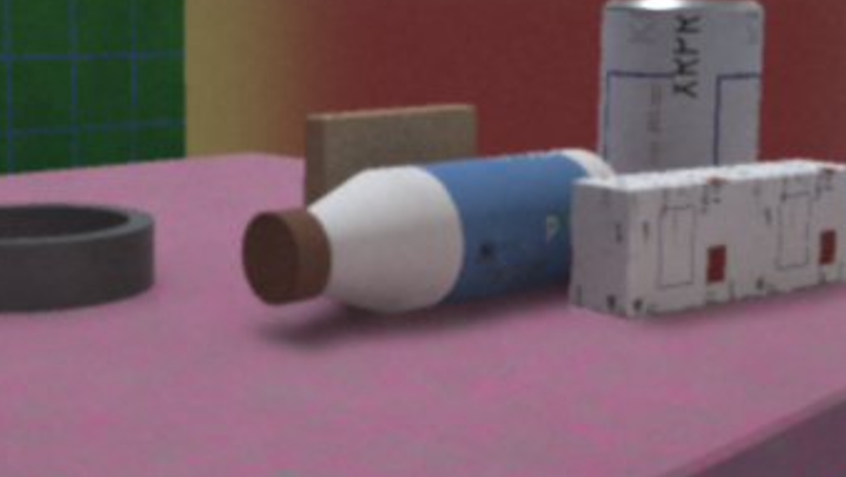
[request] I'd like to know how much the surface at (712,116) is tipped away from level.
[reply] 90°
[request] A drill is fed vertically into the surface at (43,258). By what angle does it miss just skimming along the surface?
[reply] 0°
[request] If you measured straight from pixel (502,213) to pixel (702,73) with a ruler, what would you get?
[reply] 7 inches
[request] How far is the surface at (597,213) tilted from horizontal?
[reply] 90°
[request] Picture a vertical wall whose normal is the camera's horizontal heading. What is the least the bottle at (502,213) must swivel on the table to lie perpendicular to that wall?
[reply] 45°
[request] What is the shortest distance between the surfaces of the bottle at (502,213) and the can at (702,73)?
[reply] 3 inches
